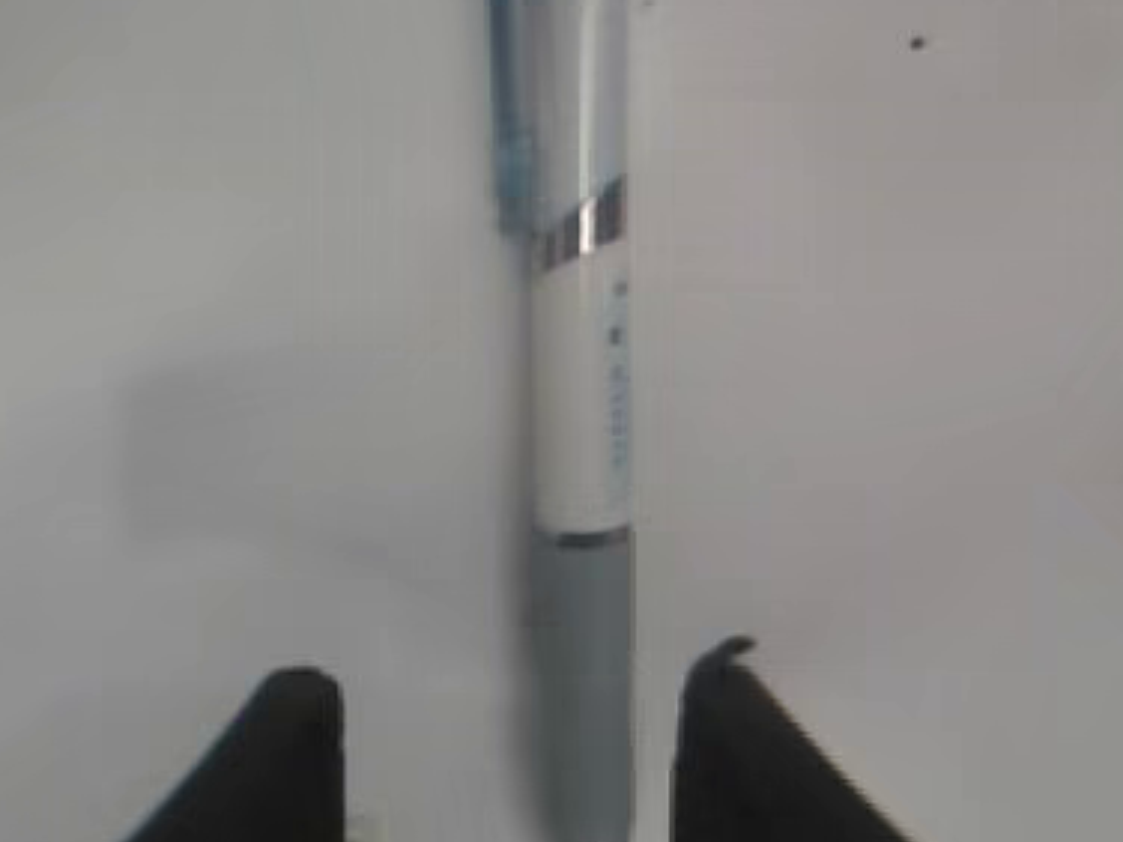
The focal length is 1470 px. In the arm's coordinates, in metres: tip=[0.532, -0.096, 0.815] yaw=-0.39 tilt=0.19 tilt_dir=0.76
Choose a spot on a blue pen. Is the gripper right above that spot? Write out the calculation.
Blue pen: pixel (580, 407)
Where the gripper would land: (468, 559)
Gap right in the picture ~ 0.014 m
Gap up in the picture ~ 0.020 m
Picture right, in the arm's axes = (cos(yaw), sin(yaw)) = (cos(-0.39), sin(-0.39)) = (0.925, -0.380)
Picture up, in the arm's axes = (-sin(yaw), cos(yaw)) = (0.380, 0.925)
Move = gap right * picture right + gap up * picture up = 0.014 * (0.925, -0.380) + 0.020 * (0.380, 0.925) = (0.021, 0.013) m
New position = tip + move = (0.532, -0.096) + (0.021, 0.013) = (0.553, -0.083) m
Distance to move = sqrt(0.021**2 + 0.013**2) = 0.025 m
Lined up (within 0.02 m)? 0.025 >= 0.02, so no
